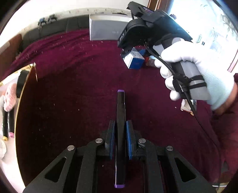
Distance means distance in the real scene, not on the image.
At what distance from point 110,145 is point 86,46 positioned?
0.32 meters

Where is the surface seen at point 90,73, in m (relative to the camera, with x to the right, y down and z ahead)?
(-0.061, -0.058, 0.183)

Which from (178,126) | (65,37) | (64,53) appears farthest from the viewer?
(65,37)

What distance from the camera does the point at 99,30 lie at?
26.2cm

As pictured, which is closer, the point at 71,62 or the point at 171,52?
the point at 171,52

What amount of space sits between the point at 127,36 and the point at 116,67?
0.10 m

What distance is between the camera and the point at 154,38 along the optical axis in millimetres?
95

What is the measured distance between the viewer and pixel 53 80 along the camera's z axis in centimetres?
15.4

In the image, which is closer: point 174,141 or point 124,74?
point 174,141

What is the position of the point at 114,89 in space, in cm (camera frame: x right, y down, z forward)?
(-0.9, -2.0, 16.6)

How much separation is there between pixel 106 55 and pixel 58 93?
16.9cm

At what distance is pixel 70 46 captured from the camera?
0.846ft

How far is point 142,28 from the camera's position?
8.4 centimetres

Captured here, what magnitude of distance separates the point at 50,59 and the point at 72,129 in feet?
0.78

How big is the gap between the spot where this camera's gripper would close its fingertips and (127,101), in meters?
0.04

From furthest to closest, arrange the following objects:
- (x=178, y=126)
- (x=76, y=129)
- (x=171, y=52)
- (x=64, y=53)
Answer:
(x=64, y=53) > (x=178, y=126) > (x=76, y=129) > (x=171, y=52)

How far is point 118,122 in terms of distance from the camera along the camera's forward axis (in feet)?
0.37

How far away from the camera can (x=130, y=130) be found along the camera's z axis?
3.53 inches

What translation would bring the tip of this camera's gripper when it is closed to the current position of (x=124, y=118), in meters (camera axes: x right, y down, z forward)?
(0.007, -0.012, -0.015)

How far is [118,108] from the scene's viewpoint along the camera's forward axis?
126 millimetres

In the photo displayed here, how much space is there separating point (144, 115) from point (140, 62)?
0.13 meters

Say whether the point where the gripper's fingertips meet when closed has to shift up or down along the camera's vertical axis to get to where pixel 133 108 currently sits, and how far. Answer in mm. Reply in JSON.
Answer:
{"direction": "up", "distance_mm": 21}

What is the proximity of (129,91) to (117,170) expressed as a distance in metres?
0.13

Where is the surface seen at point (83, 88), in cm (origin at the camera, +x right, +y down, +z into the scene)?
(-6.5, -2.2, 15.7)

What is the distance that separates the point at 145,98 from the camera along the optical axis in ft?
0.55

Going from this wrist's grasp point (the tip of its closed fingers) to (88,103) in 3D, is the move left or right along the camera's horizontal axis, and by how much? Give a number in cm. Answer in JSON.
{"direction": "left", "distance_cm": 4.9}

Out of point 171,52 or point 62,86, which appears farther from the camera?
point 62,86
